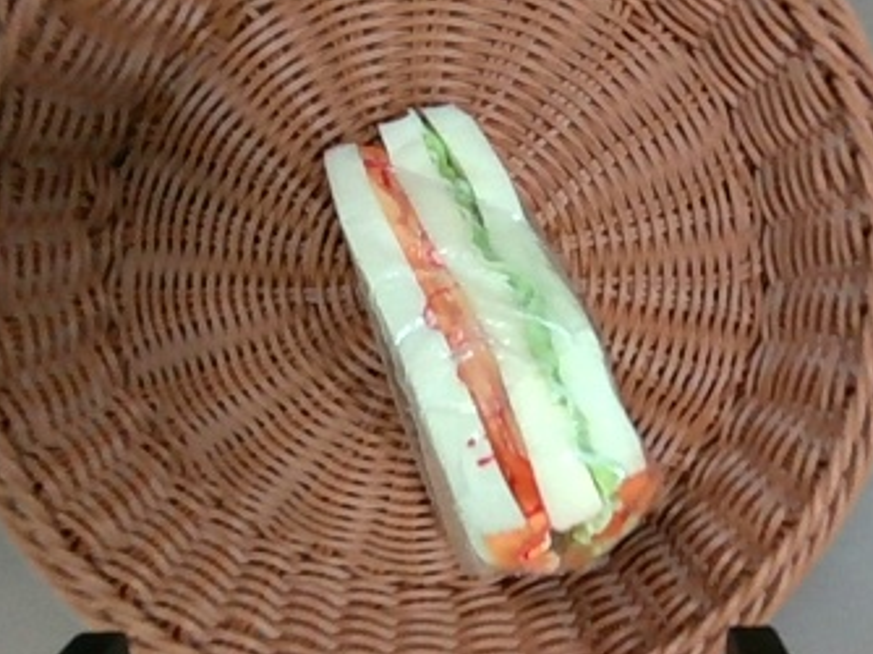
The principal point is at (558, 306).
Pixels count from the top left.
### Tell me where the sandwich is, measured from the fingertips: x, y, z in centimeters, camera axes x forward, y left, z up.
(6.7, -0.7, 1.4)

